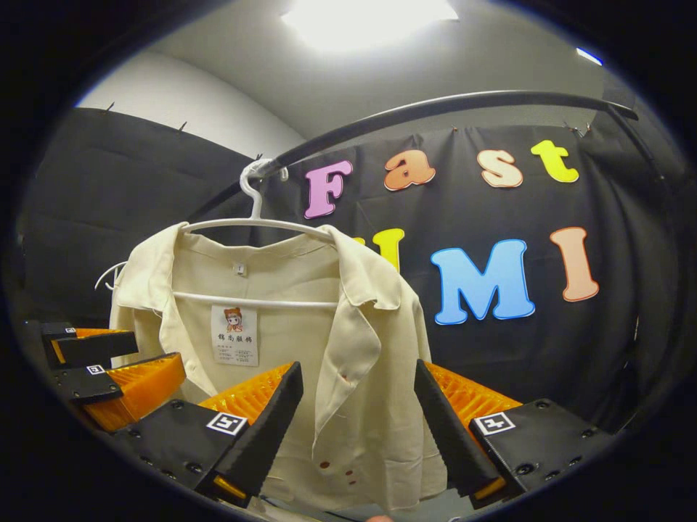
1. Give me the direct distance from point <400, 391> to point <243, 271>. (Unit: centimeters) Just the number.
23.8
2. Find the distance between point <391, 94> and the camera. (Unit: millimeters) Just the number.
1847
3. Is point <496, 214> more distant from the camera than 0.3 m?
Yep.
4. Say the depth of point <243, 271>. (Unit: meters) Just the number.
0.248
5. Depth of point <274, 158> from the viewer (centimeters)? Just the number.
24.4
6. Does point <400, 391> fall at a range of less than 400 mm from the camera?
Yep.
